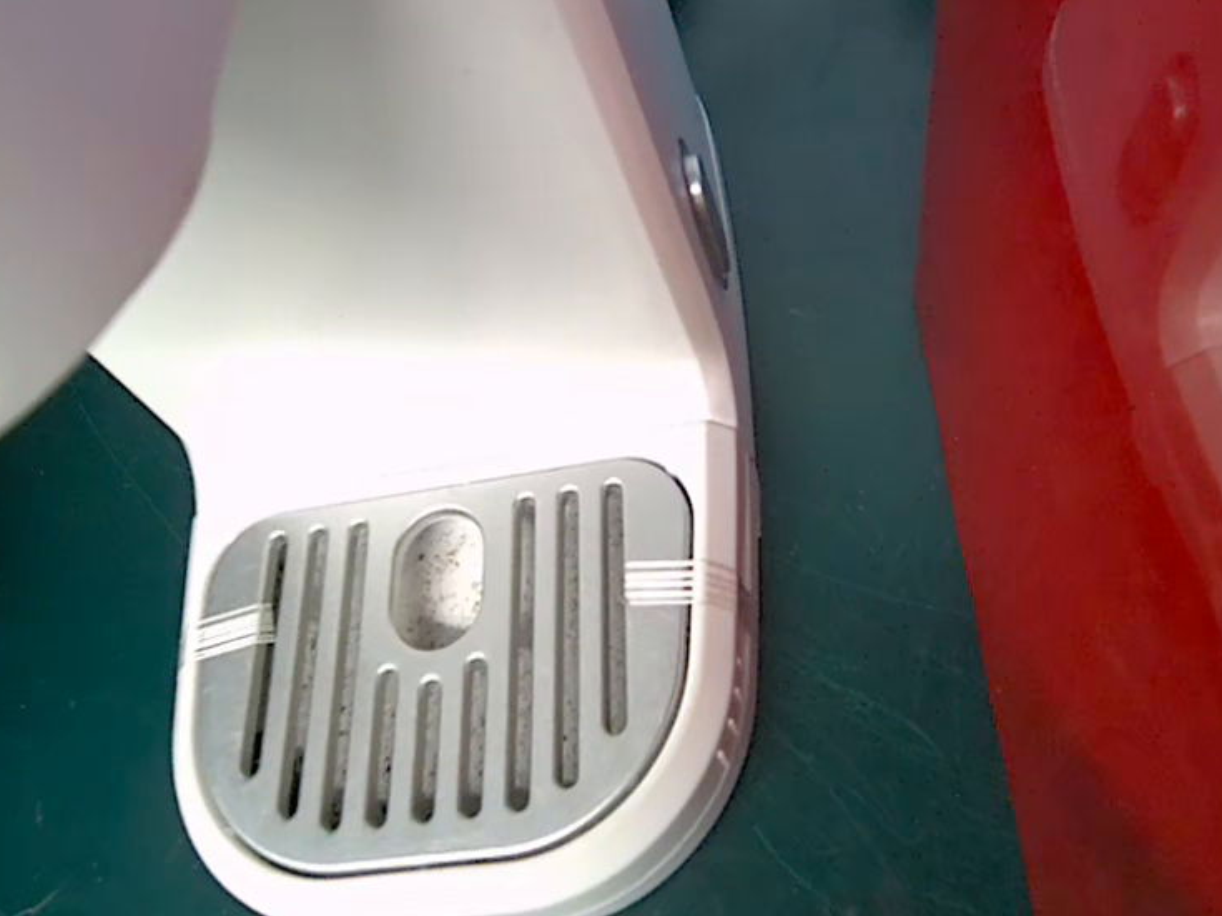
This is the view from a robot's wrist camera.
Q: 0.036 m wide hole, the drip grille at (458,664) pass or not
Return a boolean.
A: False
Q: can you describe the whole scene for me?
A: a white appliance stands on a dark green, scratched surface, with a rounded grey grille set into its base. a large red object with a glossy look runs along the right side. a smooth pale shape blocks the upper left corner.
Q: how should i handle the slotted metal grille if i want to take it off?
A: check whether it's held down by the clear strips on its left and right sides, then lift it gently and keep it level.
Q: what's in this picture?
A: a close view of the base of a white appliance that looks like a coffee machine, with a slotted metal grille, on a dark green surface beside something red.
